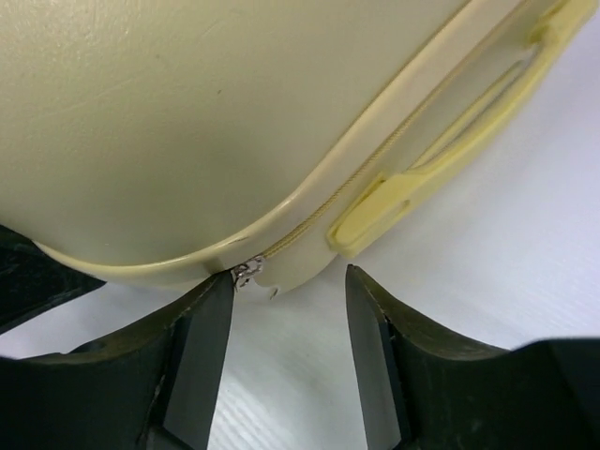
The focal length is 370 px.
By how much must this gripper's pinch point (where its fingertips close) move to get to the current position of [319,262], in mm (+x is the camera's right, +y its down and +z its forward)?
(14, -1, 39)

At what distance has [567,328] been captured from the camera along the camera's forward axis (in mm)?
210

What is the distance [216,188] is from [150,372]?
60 mm

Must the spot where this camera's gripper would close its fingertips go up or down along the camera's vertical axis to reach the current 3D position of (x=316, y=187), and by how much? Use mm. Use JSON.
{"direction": "up", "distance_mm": 33}

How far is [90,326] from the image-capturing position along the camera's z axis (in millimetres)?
284

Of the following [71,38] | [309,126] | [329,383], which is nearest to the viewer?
[71,38]

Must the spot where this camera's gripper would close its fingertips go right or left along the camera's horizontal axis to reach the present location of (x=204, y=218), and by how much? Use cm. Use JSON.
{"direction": "left", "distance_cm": 2.6}

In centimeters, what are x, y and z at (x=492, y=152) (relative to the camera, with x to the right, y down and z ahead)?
(13.8, -5.4, 26.5)

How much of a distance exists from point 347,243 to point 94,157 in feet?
0.339

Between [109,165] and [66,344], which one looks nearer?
[109,165]

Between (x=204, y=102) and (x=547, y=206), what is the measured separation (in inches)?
9.32

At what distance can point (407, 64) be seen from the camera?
11.7cm

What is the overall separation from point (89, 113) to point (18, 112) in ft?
0.054

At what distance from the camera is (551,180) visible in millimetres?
247

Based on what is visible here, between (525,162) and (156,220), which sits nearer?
(156,220)

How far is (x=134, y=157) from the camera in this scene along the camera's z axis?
0.101 meters

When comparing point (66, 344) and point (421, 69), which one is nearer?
point (421, 69)

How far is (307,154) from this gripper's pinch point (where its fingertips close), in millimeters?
53

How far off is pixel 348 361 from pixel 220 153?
17.0cm

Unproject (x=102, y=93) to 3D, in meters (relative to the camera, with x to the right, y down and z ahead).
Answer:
(-0.049, -0.033, 0.090)

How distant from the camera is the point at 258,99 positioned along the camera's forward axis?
10.1 cm

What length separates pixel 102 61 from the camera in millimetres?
85

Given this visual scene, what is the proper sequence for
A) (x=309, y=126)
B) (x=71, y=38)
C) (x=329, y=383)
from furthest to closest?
(x=329, y=383)
(x=309, y=126)
(x=71, y=38)

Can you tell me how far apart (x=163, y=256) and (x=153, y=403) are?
6.3 cm

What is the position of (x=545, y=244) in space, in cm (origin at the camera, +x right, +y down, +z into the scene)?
(15.4, 1.0, 23.2)

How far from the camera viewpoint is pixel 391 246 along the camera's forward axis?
10.01 inches

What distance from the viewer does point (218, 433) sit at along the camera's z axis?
23.0cm
